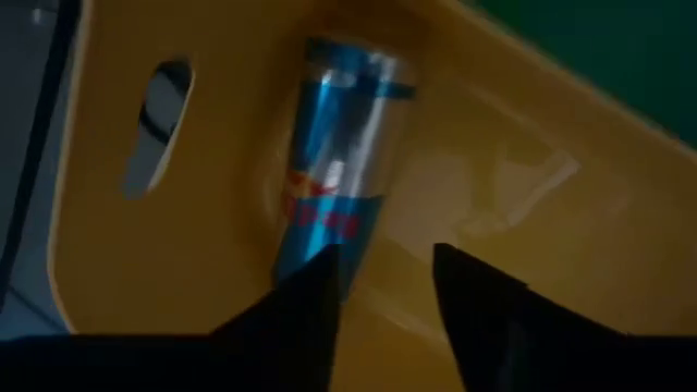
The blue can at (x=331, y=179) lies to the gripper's left.
